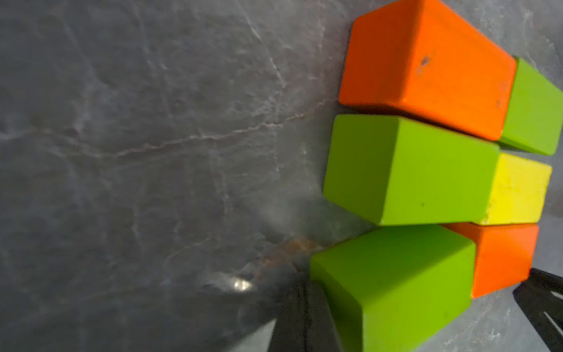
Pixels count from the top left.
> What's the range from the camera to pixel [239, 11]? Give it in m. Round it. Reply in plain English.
From the lens, pixel [239, 11] is about 0.07 m away.
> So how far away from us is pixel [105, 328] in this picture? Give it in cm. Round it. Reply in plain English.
The camera is separated from pixel [105, 328] by 8 cm.
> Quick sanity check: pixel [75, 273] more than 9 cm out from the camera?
No.
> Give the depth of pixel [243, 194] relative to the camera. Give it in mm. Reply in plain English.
In this image, the depth of pixel [243, 194] is roughly 84 mm.
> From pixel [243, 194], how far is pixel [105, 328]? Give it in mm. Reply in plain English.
The Euclidean distance from pixel [243, 194] to pixel [105, 328] measures 49 mm.
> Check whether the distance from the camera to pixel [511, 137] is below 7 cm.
No.
